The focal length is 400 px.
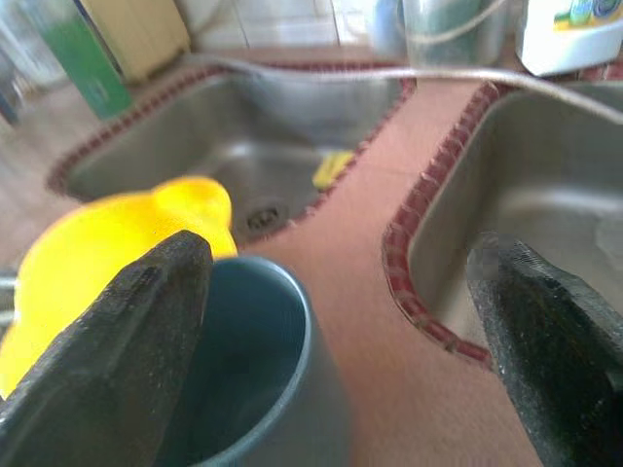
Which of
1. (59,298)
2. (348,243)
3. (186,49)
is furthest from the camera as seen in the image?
(186,49)

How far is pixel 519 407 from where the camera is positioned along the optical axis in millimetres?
79

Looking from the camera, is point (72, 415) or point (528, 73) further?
point (528, 73)

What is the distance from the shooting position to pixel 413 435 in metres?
0.184

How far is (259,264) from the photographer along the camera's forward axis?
6.17 inches

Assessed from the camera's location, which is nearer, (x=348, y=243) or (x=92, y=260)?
(x=92, y=260)

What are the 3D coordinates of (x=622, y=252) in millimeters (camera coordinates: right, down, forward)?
(279, 22, 353)

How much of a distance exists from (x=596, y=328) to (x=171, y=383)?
75 mm

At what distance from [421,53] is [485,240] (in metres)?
0.375

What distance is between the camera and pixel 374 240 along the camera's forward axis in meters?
0.280

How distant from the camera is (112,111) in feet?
1.974

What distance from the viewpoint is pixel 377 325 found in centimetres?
23.0

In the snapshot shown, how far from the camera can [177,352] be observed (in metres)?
0.079

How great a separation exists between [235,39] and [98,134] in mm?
295

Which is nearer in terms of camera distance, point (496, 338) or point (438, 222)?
point (496, 338)

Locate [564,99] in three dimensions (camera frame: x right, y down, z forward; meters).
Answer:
(0.240, -0.123, 0.373)

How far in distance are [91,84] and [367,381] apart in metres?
0.584

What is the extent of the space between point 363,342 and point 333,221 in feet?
0.359

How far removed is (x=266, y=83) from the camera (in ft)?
1.974

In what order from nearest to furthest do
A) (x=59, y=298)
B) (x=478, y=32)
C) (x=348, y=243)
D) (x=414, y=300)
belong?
(x=59, y=298), (x=414, y=300), (x=348, y=243), (x=478, y=32)

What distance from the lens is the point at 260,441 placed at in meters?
0.105

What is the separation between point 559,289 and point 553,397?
19mm

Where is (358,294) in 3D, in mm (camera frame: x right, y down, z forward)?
(29, 42, 249)
